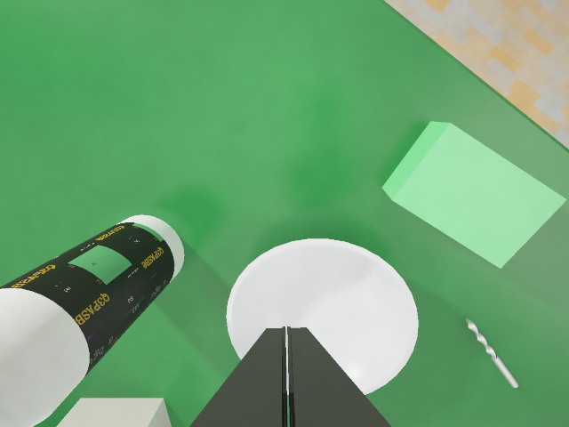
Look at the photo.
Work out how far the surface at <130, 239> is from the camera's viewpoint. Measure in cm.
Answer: 17.4 cm
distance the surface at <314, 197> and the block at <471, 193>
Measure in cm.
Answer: 8.1 cm
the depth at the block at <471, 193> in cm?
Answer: 15.3 cm
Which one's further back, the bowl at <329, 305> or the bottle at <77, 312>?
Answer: The bowl
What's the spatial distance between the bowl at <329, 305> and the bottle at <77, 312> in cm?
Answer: 13.8 cm
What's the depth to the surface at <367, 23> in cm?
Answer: 16.2 cm
